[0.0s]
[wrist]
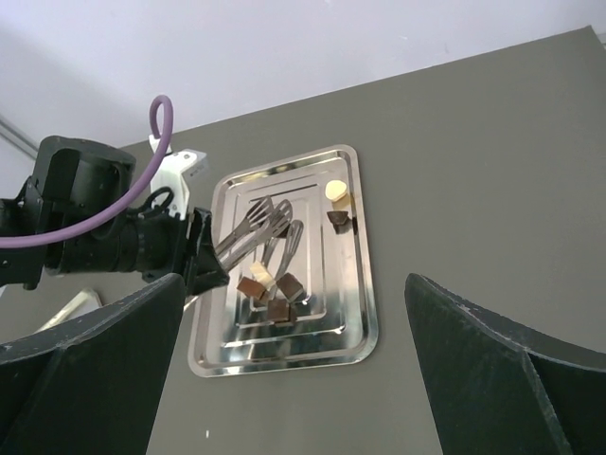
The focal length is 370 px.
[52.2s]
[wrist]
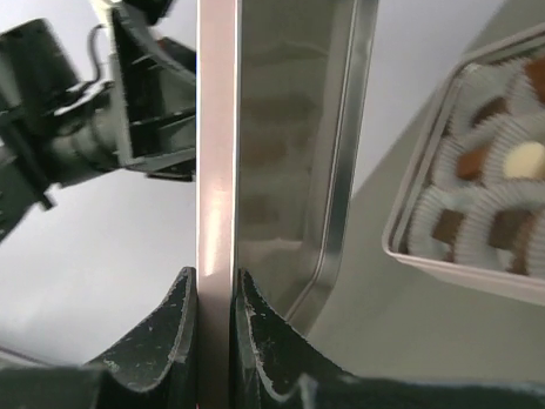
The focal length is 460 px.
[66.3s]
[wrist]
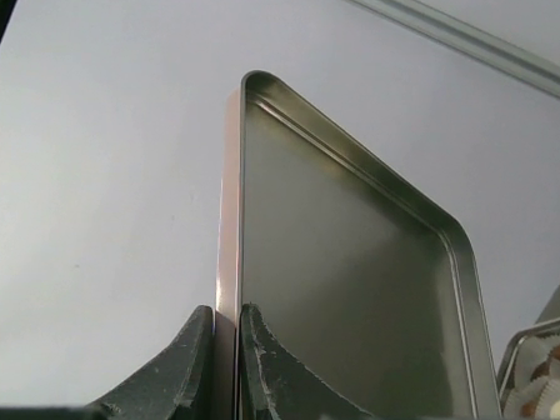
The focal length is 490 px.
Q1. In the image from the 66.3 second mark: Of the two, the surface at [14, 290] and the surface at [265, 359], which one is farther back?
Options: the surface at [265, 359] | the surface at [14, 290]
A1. the surface at [14, 290]

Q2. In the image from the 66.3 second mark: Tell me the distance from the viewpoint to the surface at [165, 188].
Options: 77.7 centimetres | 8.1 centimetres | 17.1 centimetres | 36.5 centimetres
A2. 77.7 centimetres

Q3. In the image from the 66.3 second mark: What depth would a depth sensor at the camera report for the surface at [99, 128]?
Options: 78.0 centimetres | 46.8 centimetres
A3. 78.0 centimetres

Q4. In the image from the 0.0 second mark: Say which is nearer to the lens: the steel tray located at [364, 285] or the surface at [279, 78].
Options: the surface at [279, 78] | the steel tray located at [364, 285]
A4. the steel tray located at [364, 285]

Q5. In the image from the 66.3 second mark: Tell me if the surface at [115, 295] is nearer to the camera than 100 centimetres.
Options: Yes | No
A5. Yes

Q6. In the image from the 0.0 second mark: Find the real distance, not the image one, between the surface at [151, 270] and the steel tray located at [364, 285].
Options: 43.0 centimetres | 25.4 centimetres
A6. 25.4 centimetres

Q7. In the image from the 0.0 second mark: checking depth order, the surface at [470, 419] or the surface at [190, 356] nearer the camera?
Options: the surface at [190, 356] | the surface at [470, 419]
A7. the surface at [470, 419]

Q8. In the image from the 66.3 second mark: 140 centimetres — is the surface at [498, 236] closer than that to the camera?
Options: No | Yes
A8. Yes

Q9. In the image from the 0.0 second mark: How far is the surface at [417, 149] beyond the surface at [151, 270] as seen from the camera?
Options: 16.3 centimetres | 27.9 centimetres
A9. 16.3 centimetres

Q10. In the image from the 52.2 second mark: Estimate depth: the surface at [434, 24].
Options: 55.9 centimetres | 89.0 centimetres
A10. 55.9 centimetres

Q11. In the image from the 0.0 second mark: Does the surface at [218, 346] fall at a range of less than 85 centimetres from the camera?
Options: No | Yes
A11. Yes

